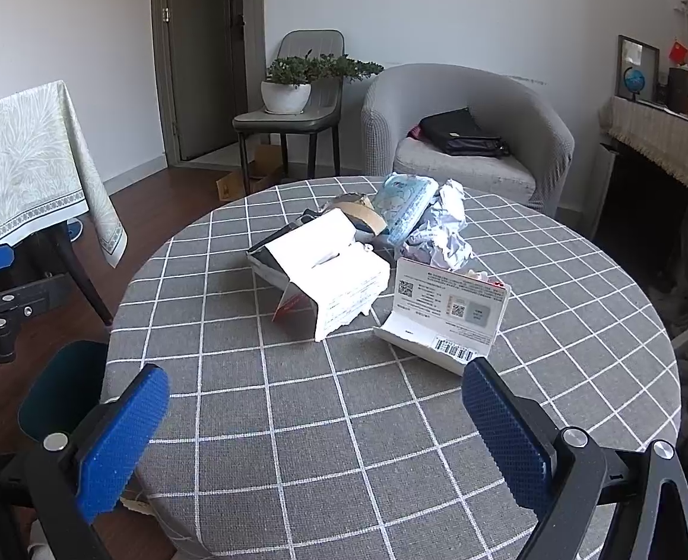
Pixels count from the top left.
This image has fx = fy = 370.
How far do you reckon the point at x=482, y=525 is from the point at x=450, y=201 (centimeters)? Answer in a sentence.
The Euclidean distance from the point at x=482, y=525 to the point at x=450, y=201 measures 26.8 cm.
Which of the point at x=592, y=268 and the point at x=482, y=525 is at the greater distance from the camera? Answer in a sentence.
Between the point at x=592, y=268 and the point at x=482, y=525, the object deeper in the scene is the point at x=592, y=268.
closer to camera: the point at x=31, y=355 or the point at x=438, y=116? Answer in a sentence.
In the depth comparison of the point at x=31, y=355 and the point at x=438, y=116, the closer one is the point at x=31, y=355.
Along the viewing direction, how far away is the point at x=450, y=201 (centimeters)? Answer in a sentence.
Measured from the camera, the point at x=450, y=201 is 32.4 cm away.
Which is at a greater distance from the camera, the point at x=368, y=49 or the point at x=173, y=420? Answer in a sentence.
When the point at x=368, y=49 and the point at x=173, y=420 are compared by camera distance, the farther is the point at x=368, y=49.
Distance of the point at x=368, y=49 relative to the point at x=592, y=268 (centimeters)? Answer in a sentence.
Measured in 3D, the distance from the point at x=592, y=268 to the point at x=368, y=49 is 158.7 cm.
